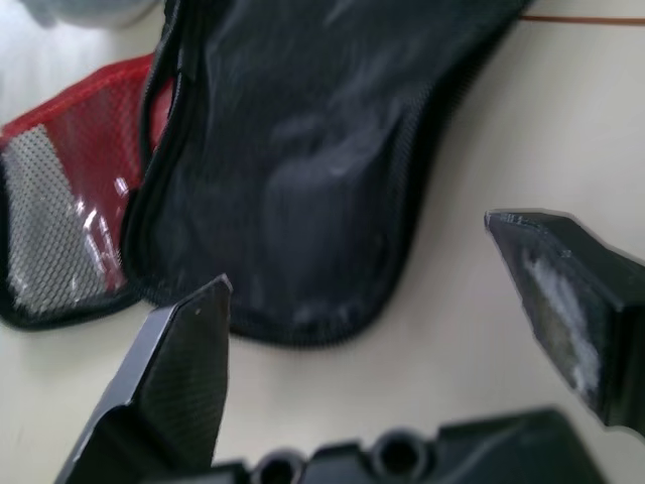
The depth of the point at [404, 16] is 16 cm.
The distance between the lens and the point at [614, 273] is 6 cm.
Taking depth into account, the point at [156, 105] and the point at [362, 207] are 12 cm apart.
The point at [18, 167] lies at roughly 22 cm from the camera.
The z-distance from the camera to the point at [298, 279] is 14 cm.
Comparing the point at [362, 207] with the point at [156, 105], the nearer to the camera is the point at [362, 207].
